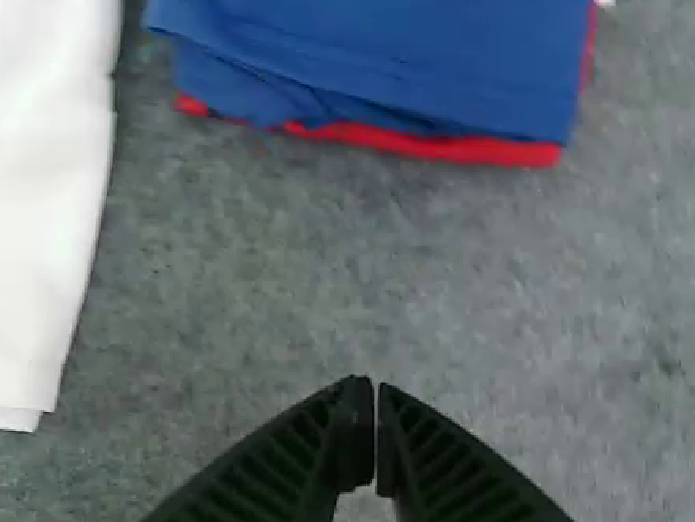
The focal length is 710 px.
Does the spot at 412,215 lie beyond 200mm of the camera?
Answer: Yes.
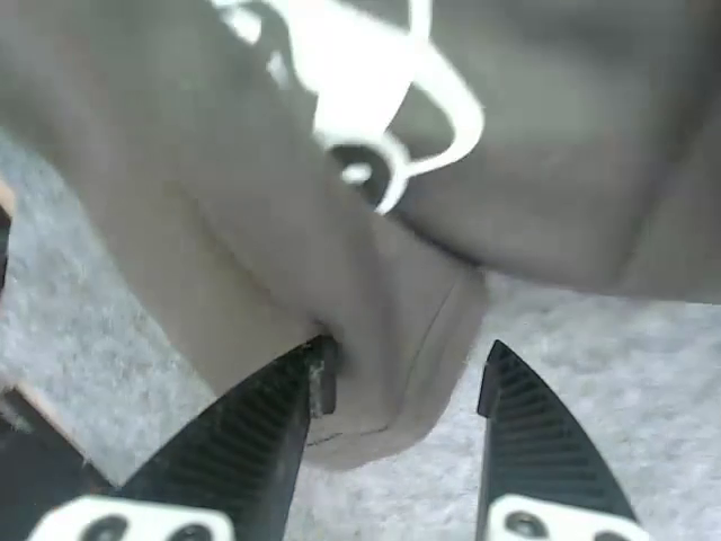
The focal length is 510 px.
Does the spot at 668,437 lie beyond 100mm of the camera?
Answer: Yes.
